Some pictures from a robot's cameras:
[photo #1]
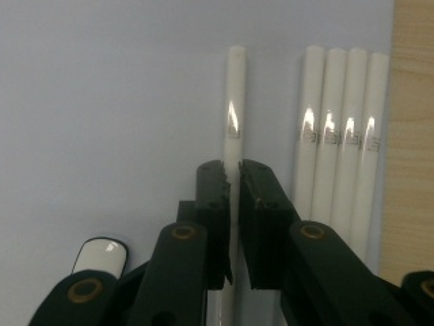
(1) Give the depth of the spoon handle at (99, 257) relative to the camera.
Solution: 106 mm
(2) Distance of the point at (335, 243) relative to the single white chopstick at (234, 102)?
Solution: 68 mm
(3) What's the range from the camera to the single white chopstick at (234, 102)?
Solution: 116 mm
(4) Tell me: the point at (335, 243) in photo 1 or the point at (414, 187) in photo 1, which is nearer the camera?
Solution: the point at (335, 243) in photo 1
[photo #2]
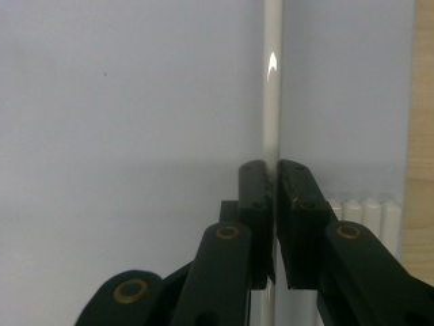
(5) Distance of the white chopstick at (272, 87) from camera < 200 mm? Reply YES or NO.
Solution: YES
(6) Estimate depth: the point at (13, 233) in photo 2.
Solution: 142 mm
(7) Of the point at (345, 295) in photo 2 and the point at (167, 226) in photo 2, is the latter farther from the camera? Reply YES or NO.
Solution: YES
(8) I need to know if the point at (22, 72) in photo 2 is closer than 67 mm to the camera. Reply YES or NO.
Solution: NO
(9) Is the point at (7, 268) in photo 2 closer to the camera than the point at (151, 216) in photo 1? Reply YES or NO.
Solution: NO
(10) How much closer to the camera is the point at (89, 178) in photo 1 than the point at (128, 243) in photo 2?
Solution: 22 mm
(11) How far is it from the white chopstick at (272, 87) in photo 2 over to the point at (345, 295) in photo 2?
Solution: 67 mm
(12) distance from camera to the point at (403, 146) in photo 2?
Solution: 118 mm
